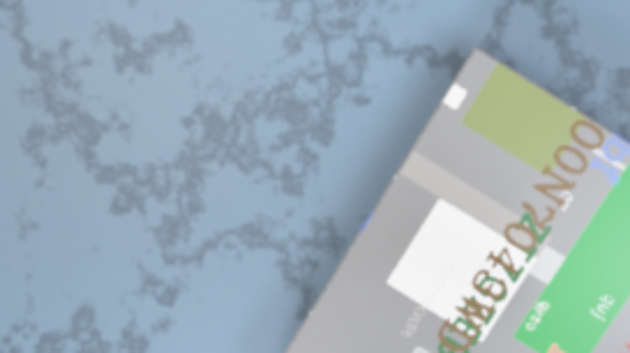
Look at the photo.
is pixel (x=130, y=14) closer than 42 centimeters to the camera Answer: Yes
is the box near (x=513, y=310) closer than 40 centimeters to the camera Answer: Yes
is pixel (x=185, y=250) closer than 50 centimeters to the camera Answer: Yes
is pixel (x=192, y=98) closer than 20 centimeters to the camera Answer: No
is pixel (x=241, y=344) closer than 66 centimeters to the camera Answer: Yes
